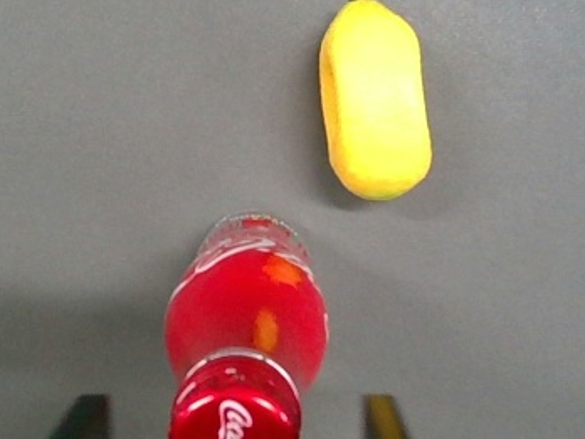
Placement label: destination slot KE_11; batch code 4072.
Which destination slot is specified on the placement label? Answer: The specified destination slot is KE_11.
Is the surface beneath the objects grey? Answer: Yes, it is grey.
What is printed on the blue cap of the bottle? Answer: The cap of the bottle is red rather than blue, and it bears white script lettering.
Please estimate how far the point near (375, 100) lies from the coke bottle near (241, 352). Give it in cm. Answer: 14.1 cm
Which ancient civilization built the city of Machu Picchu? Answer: The Inca civilization
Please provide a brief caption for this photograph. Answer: A bottle and a yellow object on a grey surface
